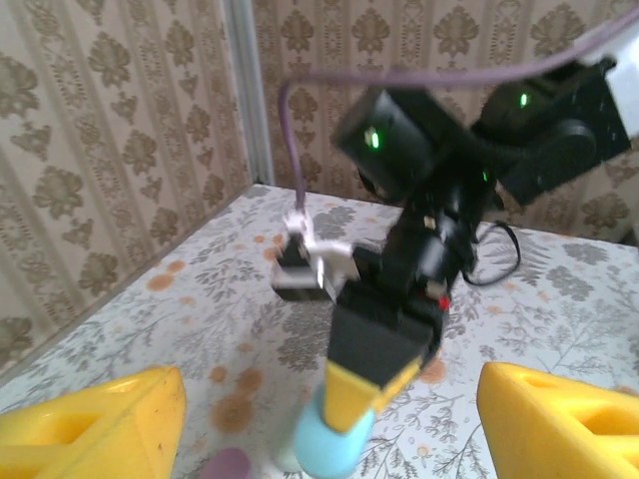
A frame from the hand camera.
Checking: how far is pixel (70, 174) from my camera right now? Close to 20.5 inches.
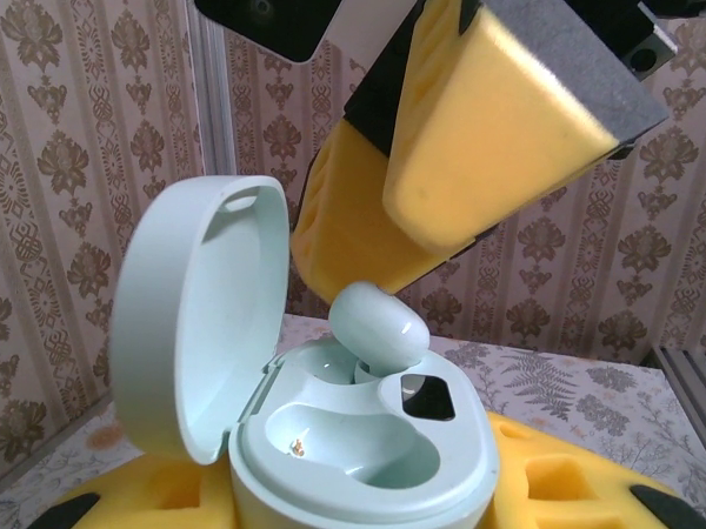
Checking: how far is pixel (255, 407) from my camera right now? Close to 3.3 inches.
